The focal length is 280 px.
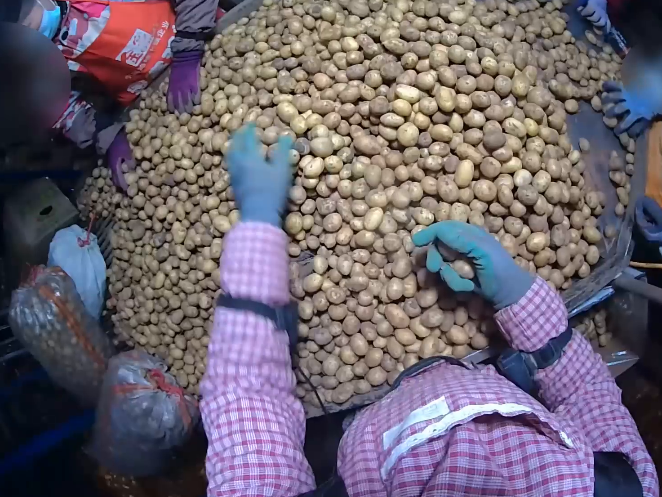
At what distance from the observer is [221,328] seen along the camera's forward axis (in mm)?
304

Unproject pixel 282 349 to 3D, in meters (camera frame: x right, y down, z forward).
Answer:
(-0.062, 0.126, 0.330)

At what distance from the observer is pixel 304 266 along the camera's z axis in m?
0.547

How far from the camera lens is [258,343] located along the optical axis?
0.303 m

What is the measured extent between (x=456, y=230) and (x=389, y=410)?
22.4 cm

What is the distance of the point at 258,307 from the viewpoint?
12.58 inches

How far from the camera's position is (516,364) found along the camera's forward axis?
27.9cm

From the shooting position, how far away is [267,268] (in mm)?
333

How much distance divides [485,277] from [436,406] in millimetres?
182

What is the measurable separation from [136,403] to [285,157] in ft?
2.111

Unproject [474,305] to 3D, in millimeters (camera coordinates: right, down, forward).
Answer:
(246, 96, 424)

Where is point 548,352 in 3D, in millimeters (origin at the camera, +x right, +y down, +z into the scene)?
(280, 131, 255)

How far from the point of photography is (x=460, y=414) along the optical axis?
16.4cm

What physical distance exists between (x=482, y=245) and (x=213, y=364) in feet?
1.149

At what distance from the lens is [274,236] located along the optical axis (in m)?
0.346

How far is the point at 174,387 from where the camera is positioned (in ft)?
1.821

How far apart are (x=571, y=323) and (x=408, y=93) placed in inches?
25.85

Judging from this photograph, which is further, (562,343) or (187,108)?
(187,108)

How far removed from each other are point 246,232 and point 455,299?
344 mm
